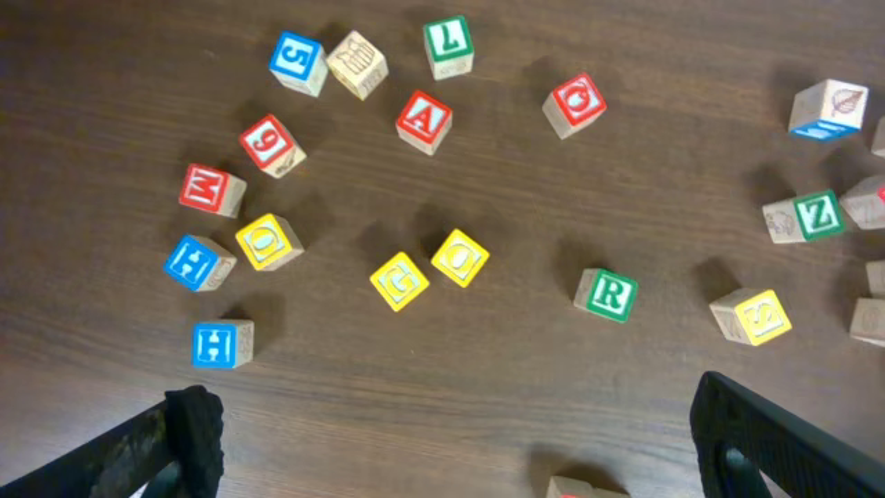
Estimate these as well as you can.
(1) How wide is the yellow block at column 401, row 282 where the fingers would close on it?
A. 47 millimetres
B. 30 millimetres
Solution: B.
